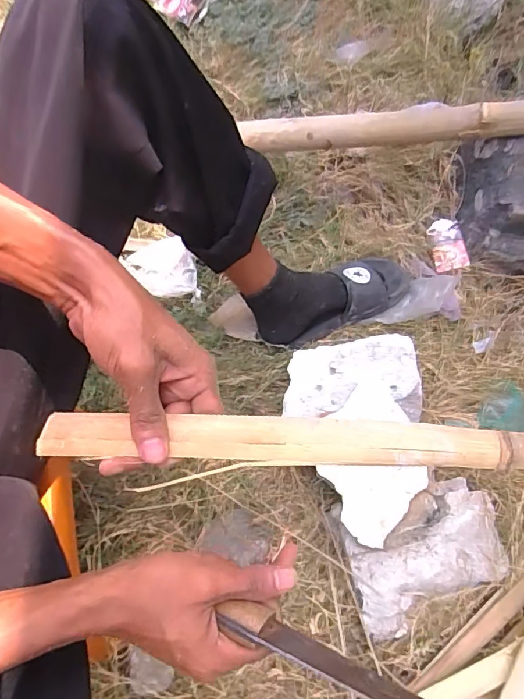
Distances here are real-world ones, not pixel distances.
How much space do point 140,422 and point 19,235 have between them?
0.131 meters

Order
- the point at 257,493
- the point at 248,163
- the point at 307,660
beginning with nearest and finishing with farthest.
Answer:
the point at 307,660, the point at 248,163, the point at 257,493

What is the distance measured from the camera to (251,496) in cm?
64.4

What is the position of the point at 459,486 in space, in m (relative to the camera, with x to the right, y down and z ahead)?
(0.256, 0.178, 0.560)

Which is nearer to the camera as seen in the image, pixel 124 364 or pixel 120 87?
pixel 124 364

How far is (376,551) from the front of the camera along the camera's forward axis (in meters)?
0.519

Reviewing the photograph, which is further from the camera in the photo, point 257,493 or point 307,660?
point 257,493

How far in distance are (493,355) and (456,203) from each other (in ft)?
0.930

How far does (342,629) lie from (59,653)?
1.154 ft

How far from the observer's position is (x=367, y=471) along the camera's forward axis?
51.4 centimetres

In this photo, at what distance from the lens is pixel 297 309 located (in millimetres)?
700

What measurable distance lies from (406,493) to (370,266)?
40.7cm

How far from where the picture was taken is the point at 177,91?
437 millimetres

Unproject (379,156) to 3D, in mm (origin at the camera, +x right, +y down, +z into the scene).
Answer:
(210, -335, 829)

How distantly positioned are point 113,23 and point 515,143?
602 mm

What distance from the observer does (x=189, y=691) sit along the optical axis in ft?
1.695

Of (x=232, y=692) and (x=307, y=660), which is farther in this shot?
(x=232, y=692)

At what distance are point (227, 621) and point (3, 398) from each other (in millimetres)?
237

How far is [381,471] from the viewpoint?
0.513 m

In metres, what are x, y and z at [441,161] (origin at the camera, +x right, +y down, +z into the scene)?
(0.315, -0.322, 0.807)

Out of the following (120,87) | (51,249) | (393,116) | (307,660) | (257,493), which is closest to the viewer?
(307,660)

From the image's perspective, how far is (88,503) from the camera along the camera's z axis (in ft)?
1.992

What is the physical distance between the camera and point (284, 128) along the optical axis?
753mm
